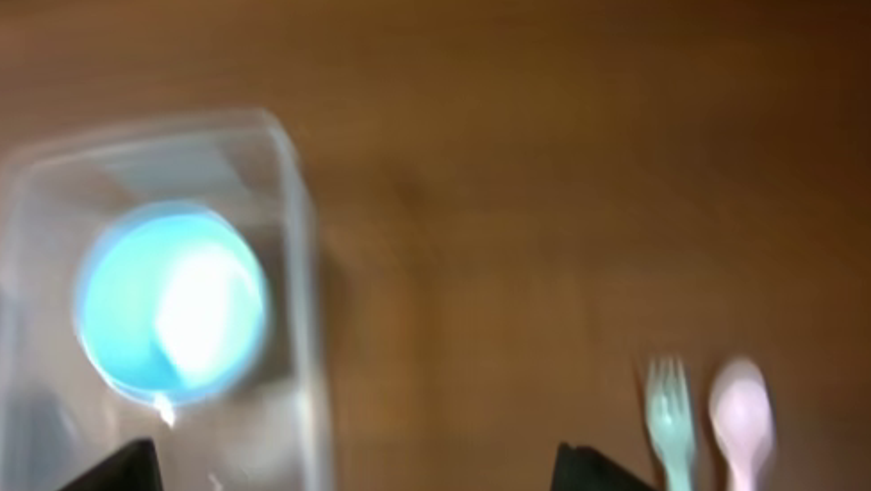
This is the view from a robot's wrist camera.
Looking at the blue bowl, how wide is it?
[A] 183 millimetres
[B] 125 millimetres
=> [B] 125 millimetres
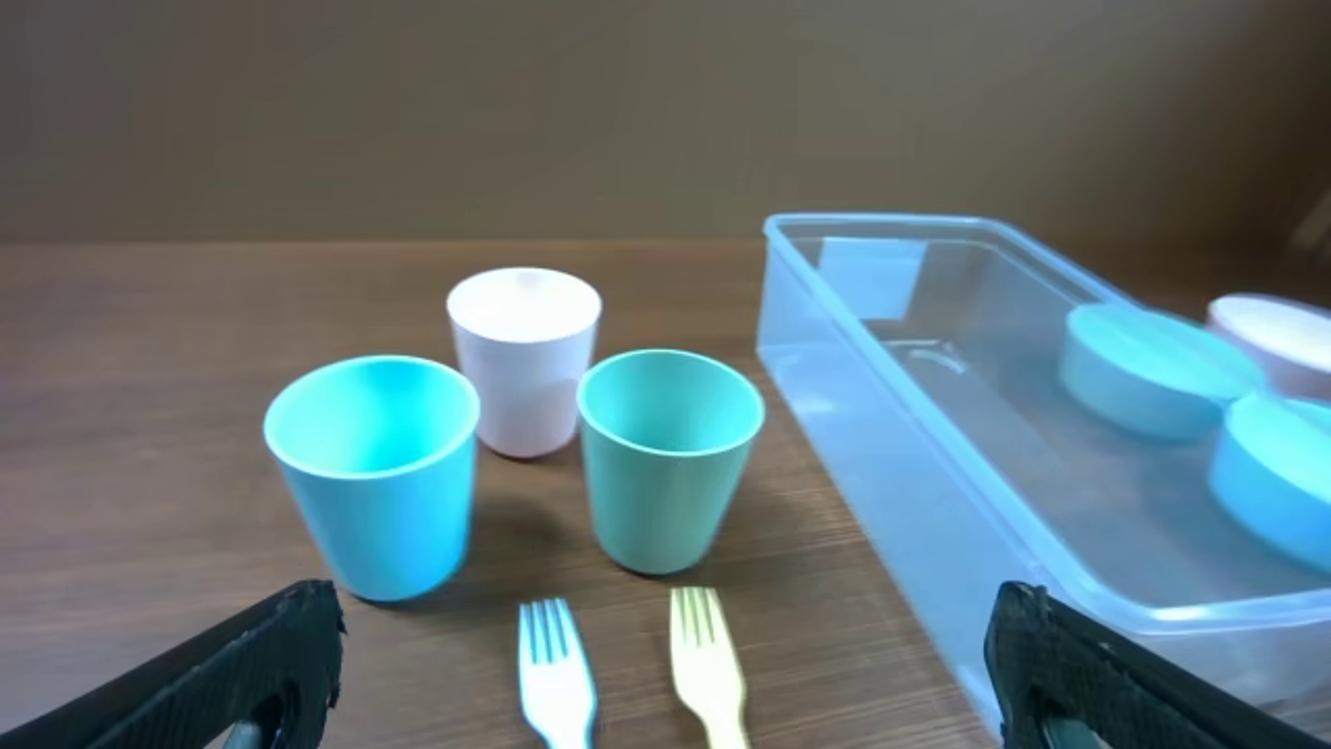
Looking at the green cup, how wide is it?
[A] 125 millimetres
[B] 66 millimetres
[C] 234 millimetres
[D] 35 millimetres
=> [B] 66 millimetres
